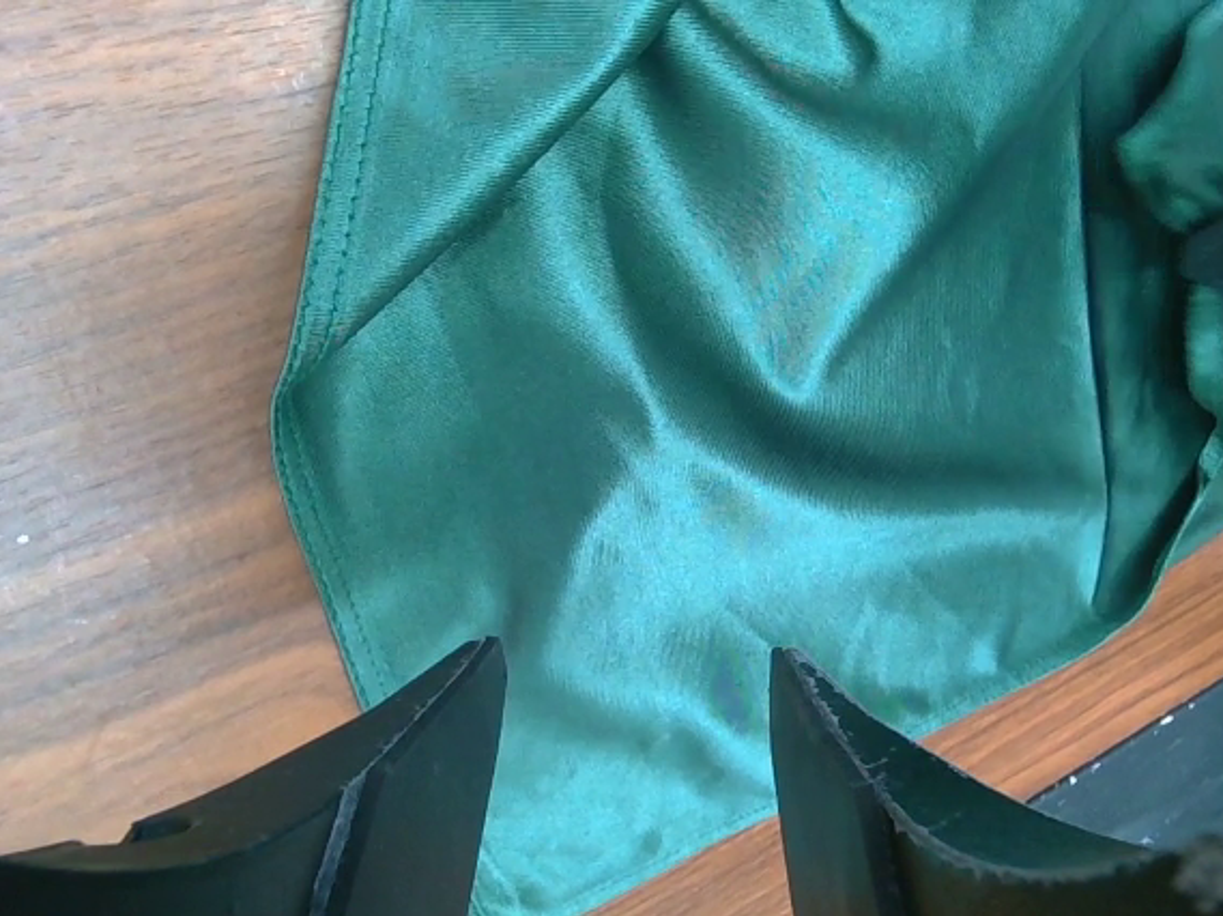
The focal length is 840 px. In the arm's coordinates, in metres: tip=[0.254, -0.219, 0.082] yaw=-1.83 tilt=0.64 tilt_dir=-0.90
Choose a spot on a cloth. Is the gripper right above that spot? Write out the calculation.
Cloth: at (736, 327)
Spot straight below the gripper: (528, 533)
Gap right in the image ≈ 0.056 m
Gap up in the image ≈ 0.048 m
Image right, in the arm's axes = (cos(yaw), sin(yaw)) = (cos(-1.83), sin(-1.83)) = (-0.256, -0.967)
Image up, in the arm's axes = (-sin(yaw), cos(yaw)) = (0.967, -0.256)
Move = gap right · image right + gap up · image up = 0.056 · (-0.256, -0.967) + 0.048 · (0.967, -0.256) = (0.032, -0.066) m
Goal = tip + move = (0.254, -0.219) + (0.032, -0.066) = (0.286, -0.285) m
Length of the move = √(0.032² + (-0.066)²) = 0.073 m
Lined up (within 0.02 m)? 0.073 ≥ 0.02, so no
